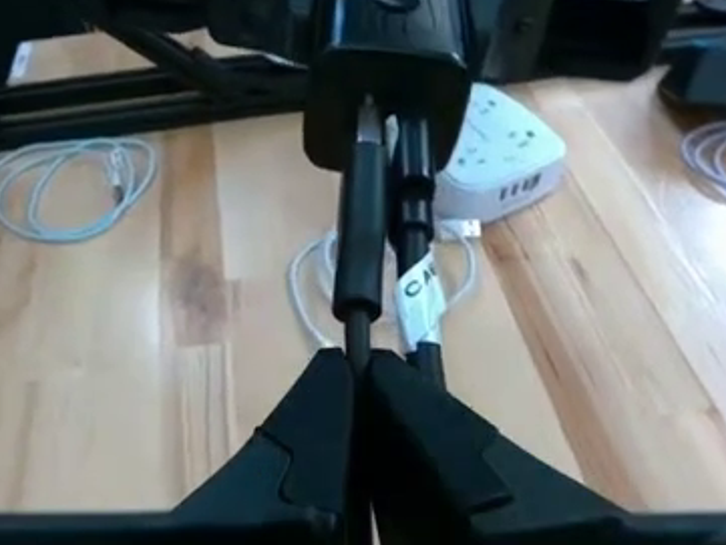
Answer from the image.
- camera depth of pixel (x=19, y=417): 38 centimetres
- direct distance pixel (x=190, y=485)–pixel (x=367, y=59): 30 centimetres
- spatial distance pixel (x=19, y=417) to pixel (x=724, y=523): 42 centimetres
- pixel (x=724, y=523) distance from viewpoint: 4 centimetres
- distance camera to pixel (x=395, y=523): 8 centimetres
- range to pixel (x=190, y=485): 36 centimetres
